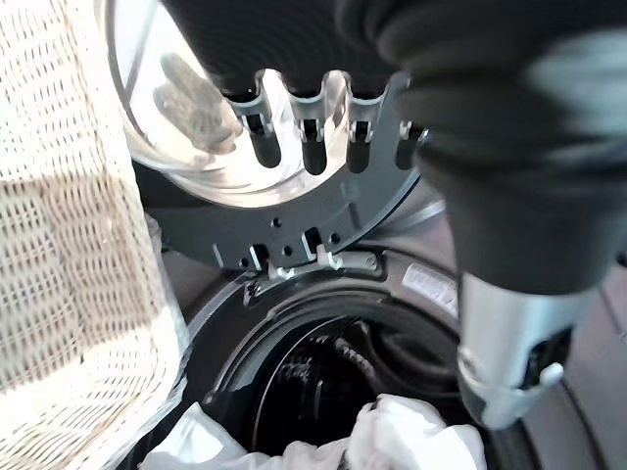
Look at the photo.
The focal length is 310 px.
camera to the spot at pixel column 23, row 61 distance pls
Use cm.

19.7

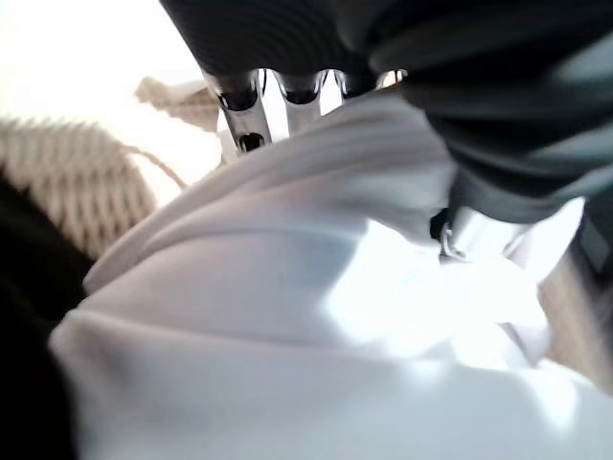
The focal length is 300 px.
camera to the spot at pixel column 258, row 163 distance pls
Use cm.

8.2

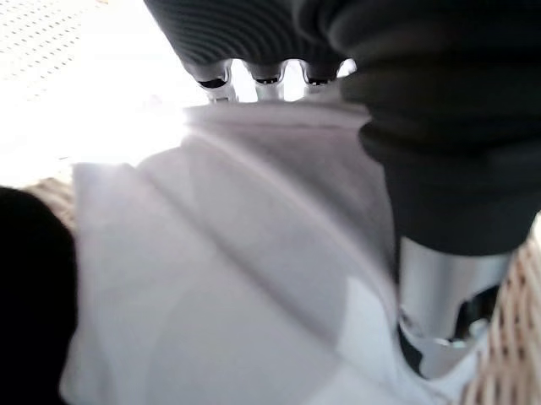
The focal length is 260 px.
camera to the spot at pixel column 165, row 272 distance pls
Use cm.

9.0

